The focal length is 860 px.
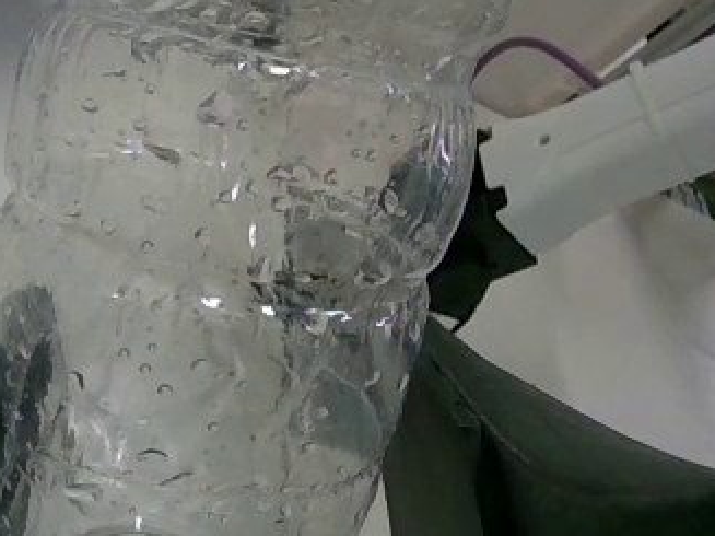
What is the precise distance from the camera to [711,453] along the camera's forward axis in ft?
2.66

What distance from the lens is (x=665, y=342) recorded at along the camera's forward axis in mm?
860

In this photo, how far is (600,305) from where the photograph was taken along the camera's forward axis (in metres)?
0.82

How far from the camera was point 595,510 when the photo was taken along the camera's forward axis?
0.184 feet

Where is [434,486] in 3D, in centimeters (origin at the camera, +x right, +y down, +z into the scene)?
(0.8, 2.4, 9.8)

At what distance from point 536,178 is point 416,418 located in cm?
37.5

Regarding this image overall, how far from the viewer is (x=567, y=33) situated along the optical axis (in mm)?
799

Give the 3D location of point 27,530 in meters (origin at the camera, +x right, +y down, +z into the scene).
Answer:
(-0.043, 0.034, 0.108)

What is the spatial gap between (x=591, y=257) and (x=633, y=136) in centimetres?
42.4

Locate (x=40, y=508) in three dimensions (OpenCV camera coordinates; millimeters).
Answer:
(-40, 30, 106)

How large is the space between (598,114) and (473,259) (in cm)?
10.2

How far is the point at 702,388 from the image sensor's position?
0.86 metres

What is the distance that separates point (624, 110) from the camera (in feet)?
1.49

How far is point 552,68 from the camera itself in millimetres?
836

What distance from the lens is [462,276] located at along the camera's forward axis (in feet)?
1.67

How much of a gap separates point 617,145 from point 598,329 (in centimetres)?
37.5
